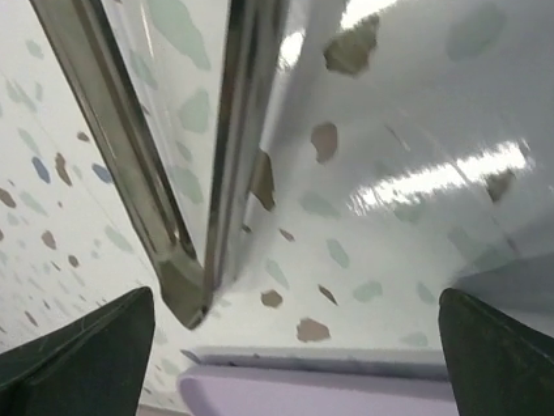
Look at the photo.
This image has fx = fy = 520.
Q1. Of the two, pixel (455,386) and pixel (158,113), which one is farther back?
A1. pixel (158,113)

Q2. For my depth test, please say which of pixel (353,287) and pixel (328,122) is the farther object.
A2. pixel (353,287)

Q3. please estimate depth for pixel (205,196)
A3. 7.6 in

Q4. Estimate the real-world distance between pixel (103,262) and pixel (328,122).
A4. 7.4 in

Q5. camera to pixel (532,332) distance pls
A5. 4.1 in

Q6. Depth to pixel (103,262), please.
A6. 11.2 in

